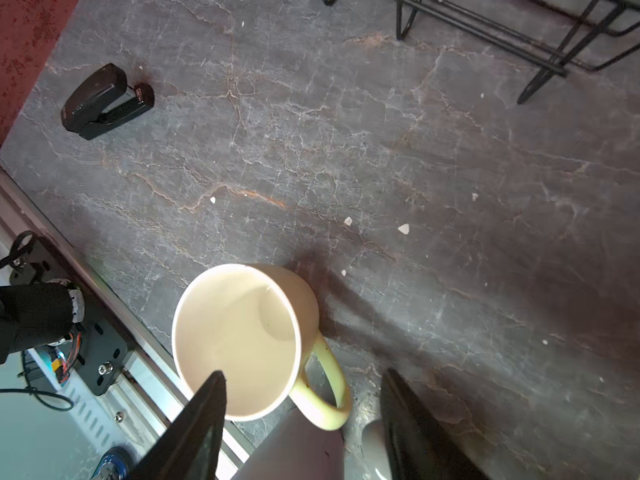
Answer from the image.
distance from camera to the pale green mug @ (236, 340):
20.6 cm
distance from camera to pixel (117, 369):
27.7 cm
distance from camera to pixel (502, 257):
22.6 cm
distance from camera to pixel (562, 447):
21.2 cm
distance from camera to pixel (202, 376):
16.7 cm
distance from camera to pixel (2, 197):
34.3 cm
